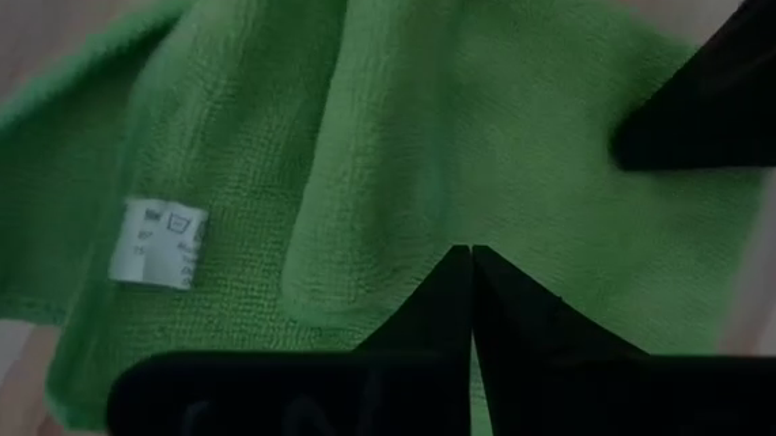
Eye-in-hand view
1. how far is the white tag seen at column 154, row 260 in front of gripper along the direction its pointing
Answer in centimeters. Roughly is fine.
1 centimeter
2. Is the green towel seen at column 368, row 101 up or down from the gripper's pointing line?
up
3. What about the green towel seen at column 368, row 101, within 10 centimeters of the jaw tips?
yes
